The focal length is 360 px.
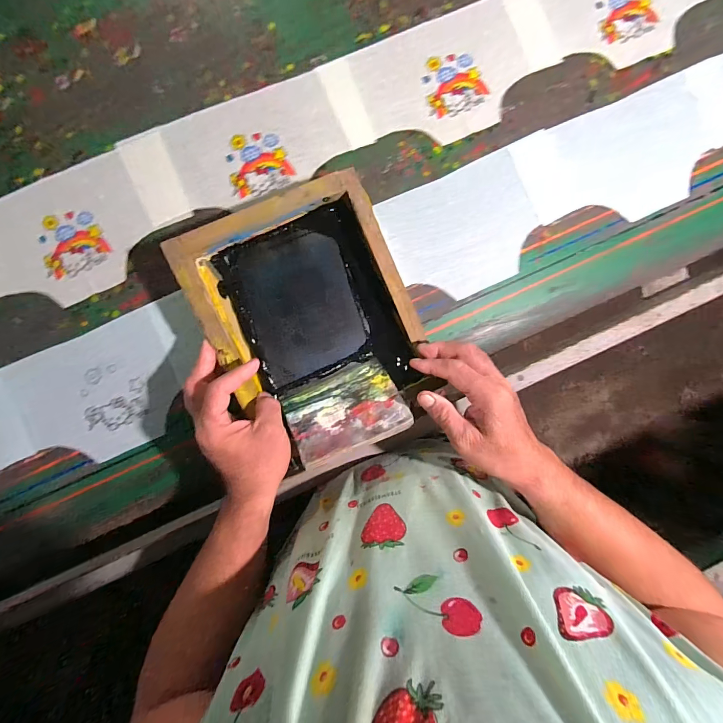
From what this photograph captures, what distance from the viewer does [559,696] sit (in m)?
0.210

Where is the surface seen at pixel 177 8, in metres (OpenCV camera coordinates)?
(-0.231, -0.443, 0.454)

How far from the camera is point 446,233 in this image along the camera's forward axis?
1.556 feet

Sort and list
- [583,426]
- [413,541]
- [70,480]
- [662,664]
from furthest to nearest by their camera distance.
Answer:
[583,426] > [70,480] > [413,541] > [662,664]

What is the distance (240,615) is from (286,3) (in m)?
0.716

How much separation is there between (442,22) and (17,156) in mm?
558

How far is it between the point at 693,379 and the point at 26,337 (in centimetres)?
199.2

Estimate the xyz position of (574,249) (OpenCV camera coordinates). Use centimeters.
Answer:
(27.9, -14.7, 47.4)

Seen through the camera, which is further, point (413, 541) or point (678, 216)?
point (678, 216)

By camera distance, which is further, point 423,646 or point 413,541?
point 413,541

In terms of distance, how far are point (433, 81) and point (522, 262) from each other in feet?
0.855

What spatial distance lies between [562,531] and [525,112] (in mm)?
506

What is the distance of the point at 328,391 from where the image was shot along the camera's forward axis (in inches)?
16.63

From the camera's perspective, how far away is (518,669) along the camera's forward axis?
0.226 metres

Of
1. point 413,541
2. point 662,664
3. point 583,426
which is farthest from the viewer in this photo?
point 583,426

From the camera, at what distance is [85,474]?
0.443m

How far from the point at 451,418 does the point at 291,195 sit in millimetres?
293

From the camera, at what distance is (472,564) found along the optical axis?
0.993 ft

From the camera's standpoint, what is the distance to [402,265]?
468 millimetres

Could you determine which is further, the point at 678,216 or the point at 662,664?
the point at 678,216

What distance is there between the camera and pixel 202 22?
457mm

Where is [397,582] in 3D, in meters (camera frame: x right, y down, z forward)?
(0.030, 0.181, 0.297)

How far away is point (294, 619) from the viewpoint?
0.914ft
